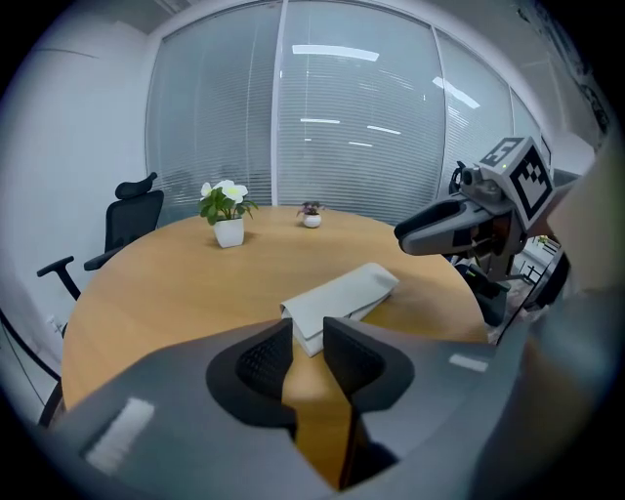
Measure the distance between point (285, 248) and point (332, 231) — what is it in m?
0.18

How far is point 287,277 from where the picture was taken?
0.794 feet

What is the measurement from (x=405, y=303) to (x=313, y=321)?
0.498ft

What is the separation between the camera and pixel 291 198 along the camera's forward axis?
0.87m

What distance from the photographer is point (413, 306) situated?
0.599ft

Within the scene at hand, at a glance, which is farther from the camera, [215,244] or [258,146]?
[258,146]

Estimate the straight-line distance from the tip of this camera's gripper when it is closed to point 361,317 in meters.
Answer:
0.08

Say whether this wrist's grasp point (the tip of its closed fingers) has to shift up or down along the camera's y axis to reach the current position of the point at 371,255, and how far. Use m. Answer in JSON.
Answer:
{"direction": "up", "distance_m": 0.036}

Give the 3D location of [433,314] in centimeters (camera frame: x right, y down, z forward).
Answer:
(17.9, 9.7, 16.4)

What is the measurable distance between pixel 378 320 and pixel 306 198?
0.82 m

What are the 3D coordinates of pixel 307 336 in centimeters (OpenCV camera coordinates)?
(-0.1, 8.0, 12.1)

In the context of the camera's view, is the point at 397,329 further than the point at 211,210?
No

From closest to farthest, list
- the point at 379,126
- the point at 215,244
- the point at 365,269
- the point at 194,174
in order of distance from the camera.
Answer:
the point at 365,269 → the point at 215,244 → the point at 379,126 → the point at 194,174

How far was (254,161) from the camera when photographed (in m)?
0.78

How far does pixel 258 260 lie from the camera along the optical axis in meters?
0.29

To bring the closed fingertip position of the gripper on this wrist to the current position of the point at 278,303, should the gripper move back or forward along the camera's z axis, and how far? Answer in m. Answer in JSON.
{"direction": "forward", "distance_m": 0.081}

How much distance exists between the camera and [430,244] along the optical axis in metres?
0.13

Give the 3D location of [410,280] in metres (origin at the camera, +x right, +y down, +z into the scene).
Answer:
(0.190, 0.061, 0.239)

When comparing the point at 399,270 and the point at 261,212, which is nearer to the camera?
the point at 399,270

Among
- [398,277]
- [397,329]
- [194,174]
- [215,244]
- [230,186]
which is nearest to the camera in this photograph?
[397,329]

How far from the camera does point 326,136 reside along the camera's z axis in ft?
2.33

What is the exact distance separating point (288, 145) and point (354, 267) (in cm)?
79.7

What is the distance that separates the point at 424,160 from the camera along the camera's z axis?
73.4 centimetres

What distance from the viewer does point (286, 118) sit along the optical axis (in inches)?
26.18

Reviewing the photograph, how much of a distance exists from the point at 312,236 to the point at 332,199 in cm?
55.0

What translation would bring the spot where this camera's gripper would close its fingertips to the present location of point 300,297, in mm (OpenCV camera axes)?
(-17, 1, 47)

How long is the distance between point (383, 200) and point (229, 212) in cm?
89.9
